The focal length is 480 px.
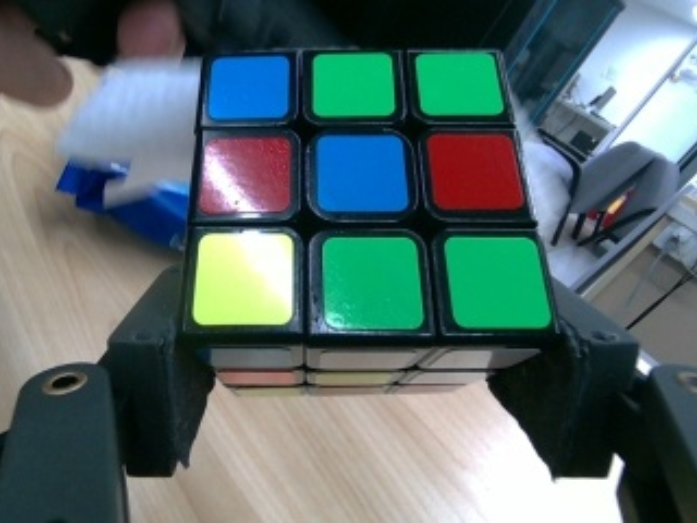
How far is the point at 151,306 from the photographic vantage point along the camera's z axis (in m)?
0.07

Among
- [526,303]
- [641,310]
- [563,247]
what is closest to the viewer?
[526,303]

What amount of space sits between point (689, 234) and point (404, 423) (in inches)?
57.19

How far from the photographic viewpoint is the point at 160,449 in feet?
0.22

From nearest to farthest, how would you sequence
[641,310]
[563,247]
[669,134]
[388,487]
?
[388,487] < [641,310] < [563,247] < [669,134]

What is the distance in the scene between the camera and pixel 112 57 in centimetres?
15.2

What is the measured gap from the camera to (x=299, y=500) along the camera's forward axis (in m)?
0.19

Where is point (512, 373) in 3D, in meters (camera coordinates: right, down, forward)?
(0.030, 0.021, 0.089)

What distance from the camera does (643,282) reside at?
145.1 cm

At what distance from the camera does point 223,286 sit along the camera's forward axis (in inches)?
2.73

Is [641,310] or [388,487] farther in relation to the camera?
[641,310]

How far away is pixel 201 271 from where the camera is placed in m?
0.07

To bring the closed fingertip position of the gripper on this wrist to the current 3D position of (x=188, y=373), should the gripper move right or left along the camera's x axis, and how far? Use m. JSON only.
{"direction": "left", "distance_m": 0.025}

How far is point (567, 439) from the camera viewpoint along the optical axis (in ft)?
0.24

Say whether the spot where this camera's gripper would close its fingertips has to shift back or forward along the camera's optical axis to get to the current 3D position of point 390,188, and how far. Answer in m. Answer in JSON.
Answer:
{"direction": "back", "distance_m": 0.036}

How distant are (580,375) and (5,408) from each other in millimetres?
187

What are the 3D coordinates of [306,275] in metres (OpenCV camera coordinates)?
(-0.006, 0.002, 0.071)

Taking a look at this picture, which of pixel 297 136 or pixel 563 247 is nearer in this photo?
pixel 297 136

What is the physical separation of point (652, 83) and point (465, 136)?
478.8 cm

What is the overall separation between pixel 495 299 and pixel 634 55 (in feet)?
15.94

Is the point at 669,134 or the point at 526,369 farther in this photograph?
the point at 669,134

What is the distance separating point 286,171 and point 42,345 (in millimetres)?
170

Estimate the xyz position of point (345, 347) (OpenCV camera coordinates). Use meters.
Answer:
(-0.001, 0.012, 0.069)

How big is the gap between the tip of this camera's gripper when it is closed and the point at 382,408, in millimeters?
165

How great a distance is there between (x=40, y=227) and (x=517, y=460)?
0.30 meters

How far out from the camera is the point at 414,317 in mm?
69

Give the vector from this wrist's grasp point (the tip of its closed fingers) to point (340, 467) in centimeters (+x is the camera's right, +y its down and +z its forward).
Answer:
(-0.3, 8.8, 10.4)
